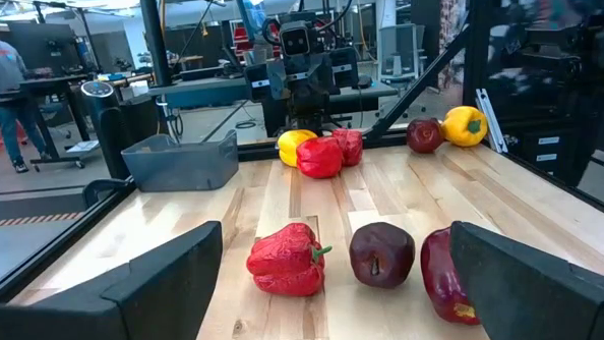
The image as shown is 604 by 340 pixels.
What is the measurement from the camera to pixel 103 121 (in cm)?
137.6

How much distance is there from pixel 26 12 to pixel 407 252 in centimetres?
477.5

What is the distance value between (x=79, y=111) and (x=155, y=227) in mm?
4251

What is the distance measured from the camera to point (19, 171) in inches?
141.54

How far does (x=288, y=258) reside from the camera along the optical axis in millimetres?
314

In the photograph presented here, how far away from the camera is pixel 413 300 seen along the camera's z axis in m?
0.308

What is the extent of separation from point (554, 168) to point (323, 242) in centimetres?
65.5

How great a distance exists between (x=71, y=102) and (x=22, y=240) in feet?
6.760

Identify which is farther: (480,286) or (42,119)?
(42,119)

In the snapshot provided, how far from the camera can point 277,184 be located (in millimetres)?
606

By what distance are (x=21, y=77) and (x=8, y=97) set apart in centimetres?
22.5

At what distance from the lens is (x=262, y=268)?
0.322 m

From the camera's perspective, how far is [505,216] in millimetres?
425

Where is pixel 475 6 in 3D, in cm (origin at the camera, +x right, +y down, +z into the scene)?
(34.1, -32.1, 64.3)

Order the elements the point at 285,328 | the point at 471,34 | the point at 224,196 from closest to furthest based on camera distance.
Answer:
1. the point at 285,328
2. the point at 224,196
3. the point at 471,34

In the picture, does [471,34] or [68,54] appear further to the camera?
[68,54]

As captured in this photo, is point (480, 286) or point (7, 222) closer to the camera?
point (480, 286)

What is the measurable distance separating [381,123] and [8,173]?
4.418 m

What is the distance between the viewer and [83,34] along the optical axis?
395.9 cm

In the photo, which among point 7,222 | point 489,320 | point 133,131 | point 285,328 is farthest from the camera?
point 7,222

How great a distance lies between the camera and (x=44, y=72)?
341.9 centimetres

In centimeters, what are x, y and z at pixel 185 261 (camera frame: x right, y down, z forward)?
(-2.8, 2.2, 8.0)

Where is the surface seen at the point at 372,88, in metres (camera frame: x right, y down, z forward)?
(0.235, -0.271, 1.095)
